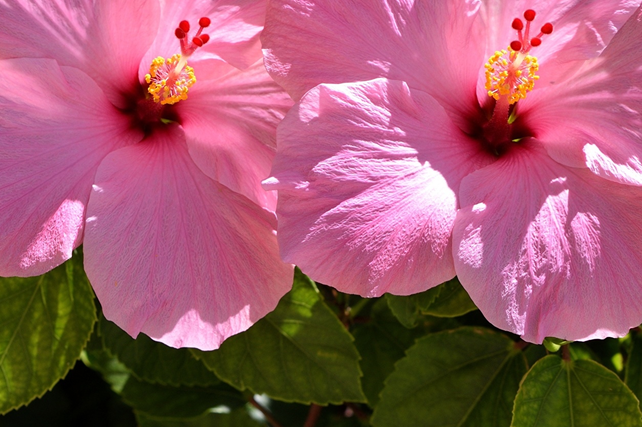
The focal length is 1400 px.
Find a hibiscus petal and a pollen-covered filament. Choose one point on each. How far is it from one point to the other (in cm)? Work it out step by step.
Hibiscus petal: pixel (565, 246), depth ~ 31.3 cm
Pollen-covered filament: pixel (176, 67), depth ~ 34.4 cm
Gap in the image plane ~ 9.9 cm
Depth gap = 34.4 - 31.3 = 3.1 cm
Distance = sqrt(gap in the image plane**2 + depth gap**2) = sqrt(9.9**2 + 3.1**2) = 10.4 cm
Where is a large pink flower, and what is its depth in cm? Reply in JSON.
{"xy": [505, 103], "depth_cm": 33.8}
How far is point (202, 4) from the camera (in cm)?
34.3
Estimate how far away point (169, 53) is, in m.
0.349
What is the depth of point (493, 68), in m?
0.334
